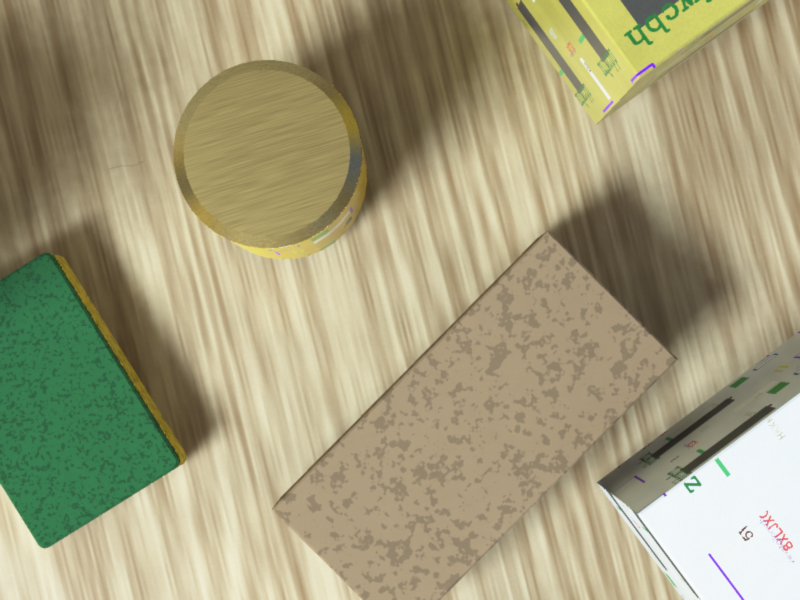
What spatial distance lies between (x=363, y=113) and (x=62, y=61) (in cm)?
12.3

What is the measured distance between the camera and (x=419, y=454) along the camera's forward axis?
82.4cm

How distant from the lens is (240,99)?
30.26 inches

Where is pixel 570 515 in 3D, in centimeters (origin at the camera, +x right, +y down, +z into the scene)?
(6.9, 8.7, 88.8)

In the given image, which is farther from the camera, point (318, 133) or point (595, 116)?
point (595, 116)

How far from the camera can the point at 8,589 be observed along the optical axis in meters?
0.888

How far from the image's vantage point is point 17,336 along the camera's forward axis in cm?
85.6

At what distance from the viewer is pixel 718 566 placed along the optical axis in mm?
732

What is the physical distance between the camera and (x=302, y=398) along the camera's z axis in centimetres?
88.9

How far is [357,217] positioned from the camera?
2.921ft

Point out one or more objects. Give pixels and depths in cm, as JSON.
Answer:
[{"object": "sponge", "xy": [70, 407], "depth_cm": 85.5}]

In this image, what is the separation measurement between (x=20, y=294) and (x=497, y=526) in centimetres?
20.5

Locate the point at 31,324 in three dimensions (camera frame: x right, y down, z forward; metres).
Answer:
(-0.143, 0.009, 0.856)

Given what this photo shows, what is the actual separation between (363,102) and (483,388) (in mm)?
139

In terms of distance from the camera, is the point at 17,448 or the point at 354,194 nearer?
the point at 354,194

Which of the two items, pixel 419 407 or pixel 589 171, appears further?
pixel 589 171

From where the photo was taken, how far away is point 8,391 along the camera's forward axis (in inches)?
33.68
